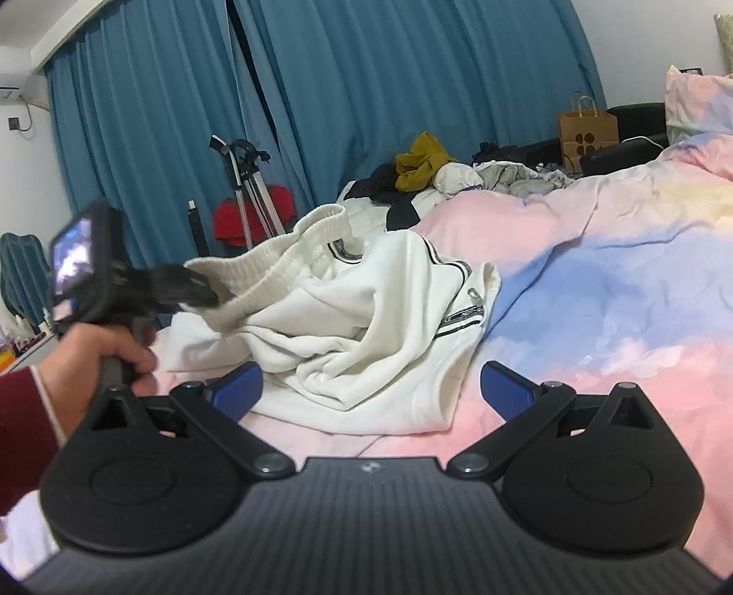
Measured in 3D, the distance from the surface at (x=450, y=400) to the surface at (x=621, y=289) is 0.241 m.
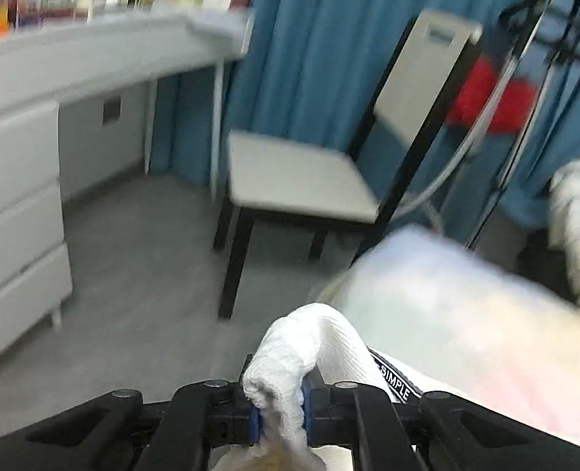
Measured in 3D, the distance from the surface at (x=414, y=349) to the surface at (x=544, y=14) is 1.043 m.
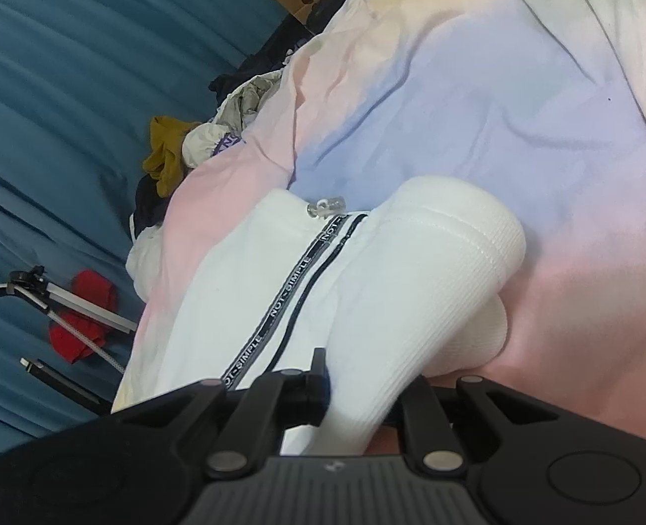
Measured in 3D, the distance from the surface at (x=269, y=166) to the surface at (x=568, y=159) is 0.307 m.
